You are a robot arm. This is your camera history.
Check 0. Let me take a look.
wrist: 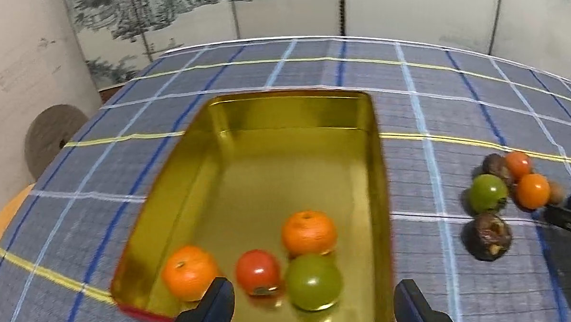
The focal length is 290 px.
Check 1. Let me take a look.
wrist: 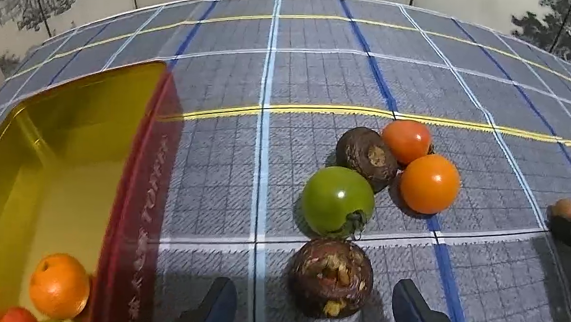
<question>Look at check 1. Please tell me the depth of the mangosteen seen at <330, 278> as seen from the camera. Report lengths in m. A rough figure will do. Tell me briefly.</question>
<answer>It's about 0.12 m away.</answer>
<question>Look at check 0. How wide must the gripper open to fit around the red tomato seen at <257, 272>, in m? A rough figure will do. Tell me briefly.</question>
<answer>About 0.03 m.</answer>
